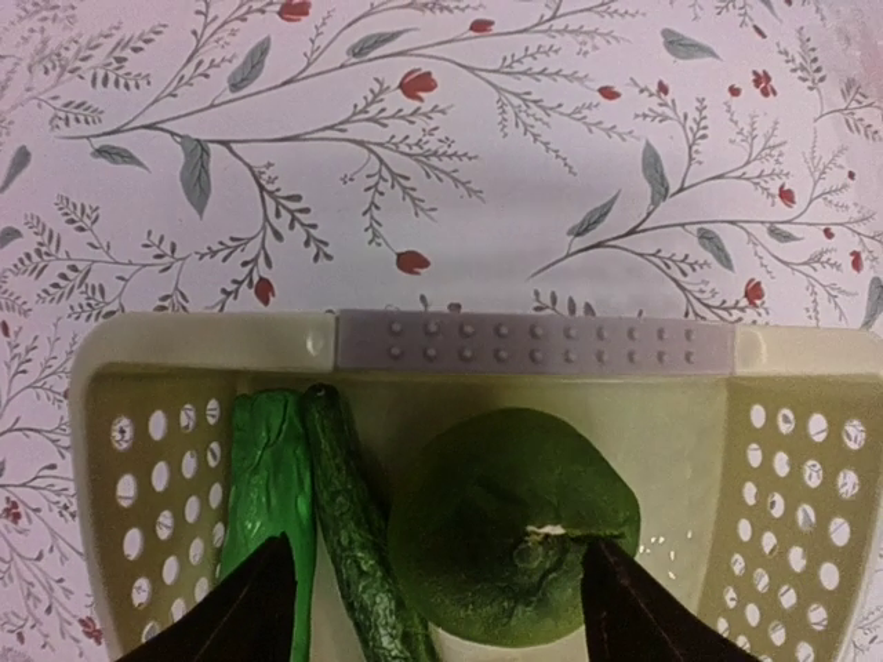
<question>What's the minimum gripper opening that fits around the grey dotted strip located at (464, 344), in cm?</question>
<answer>about 1.1 cm</answer>
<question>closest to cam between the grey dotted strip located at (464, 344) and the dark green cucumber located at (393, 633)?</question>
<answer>the grey dotted strip</answer>
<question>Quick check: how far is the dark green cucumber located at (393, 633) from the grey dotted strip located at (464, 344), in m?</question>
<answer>about 0.113 m</answer>
